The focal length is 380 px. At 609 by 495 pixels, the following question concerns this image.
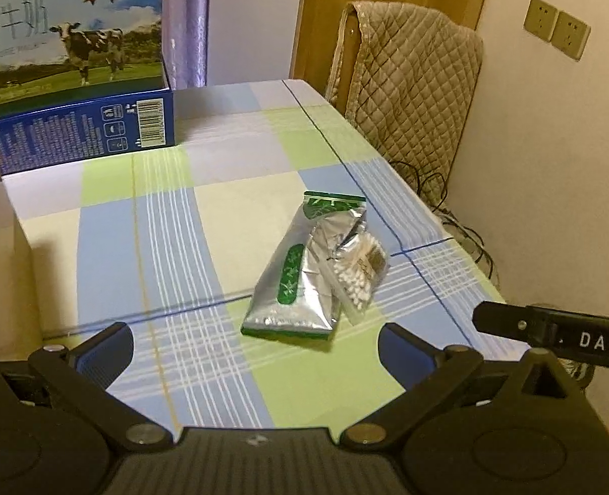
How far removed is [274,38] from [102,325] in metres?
0.710

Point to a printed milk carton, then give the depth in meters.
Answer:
(60, 31), 0.317 meters

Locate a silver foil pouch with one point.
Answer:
(292,288)

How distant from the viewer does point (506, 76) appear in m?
0.773

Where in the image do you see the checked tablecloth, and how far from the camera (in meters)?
(217,228), 0.420 meters

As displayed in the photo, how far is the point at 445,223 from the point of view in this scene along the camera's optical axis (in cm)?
100.5

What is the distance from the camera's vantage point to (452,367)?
0.086m

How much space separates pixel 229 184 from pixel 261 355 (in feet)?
0.782

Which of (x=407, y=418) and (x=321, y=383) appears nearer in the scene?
(x=407, y=418)

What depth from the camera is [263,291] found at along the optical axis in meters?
0.358

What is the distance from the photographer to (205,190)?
459 mm

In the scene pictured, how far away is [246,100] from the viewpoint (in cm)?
63.7

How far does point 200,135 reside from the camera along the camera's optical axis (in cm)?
53.5

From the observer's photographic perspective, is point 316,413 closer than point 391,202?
Yes

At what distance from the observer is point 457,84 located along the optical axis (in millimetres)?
824

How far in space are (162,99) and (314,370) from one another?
383 millimetres

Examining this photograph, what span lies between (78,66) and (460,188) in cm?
98.5

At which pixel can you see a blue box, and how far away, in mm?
[80,132], 424 mm

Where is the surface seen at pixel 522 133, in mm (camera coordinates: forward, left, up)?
(782, -543, 268)

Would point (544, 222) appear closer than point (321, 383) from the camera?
No

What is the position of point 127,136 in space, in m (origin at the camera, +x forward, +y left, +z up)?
(0.463, 0.242, 0.154)

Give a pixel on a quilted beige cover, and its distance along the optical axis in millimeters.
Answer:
[408, 87], 774 millimeters
